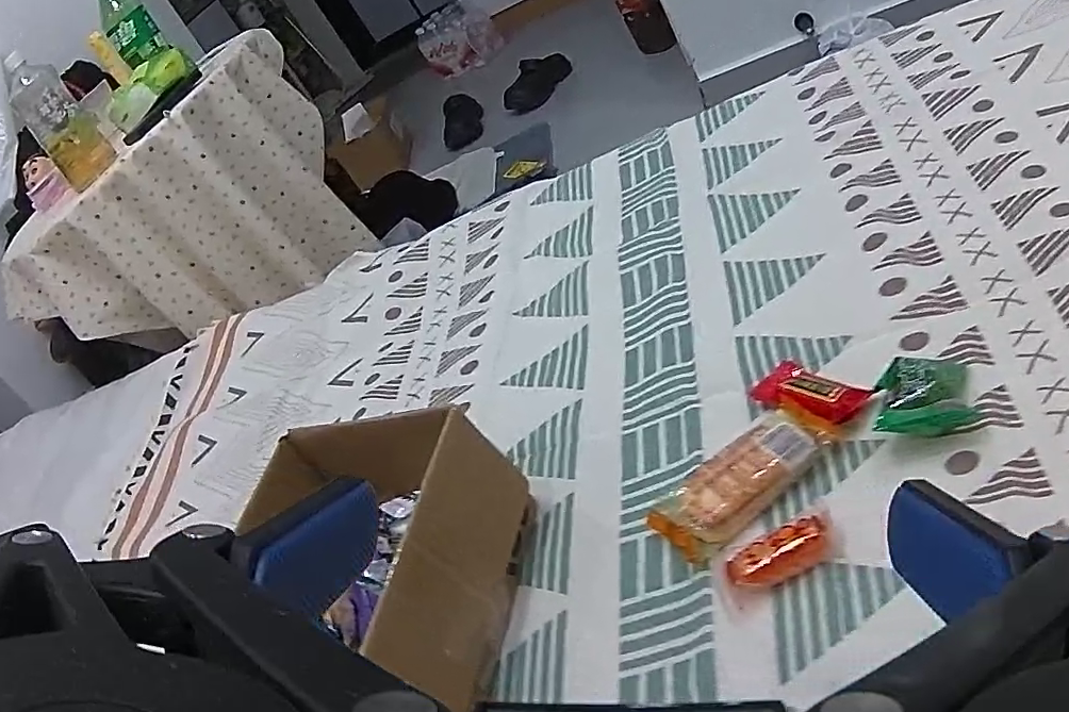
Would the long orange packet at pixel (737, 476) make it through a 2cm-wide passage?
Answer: no
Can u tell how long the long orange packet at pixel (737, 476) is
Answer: I'd put the long orange packet at pixel (737, 476) at 9.1cm.
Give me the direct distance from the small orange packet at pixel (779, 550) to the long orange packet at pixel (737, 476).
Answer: Somewhere around 5.3cm.
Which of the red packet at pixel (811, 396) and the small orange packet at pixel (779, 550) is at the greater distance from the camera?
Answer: It's the red packet.
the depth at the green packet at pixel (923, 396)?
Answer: Maybe 37.1cm.
